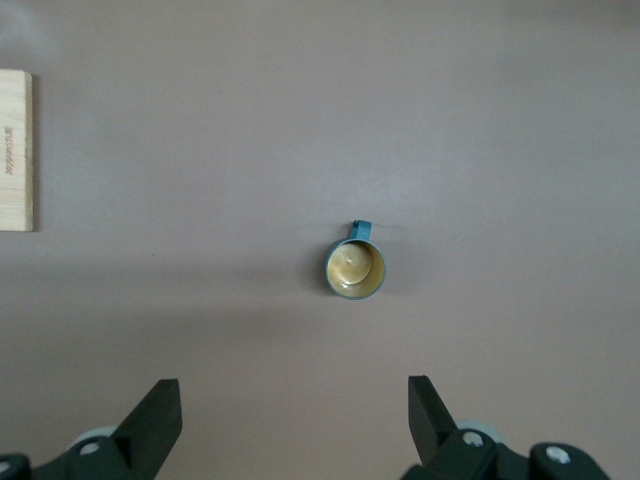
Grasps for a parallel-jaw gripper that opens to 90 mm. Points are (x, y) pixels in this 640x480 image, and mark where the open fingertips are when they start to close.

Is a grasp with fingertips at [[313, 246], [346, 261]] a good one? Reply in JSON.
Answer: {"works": true}

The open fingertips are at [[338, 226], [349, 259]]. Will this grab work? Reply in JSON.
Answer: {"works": true}

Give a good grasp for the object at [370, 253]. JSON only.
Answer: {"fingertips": [[361, 257], [385, 249]]}

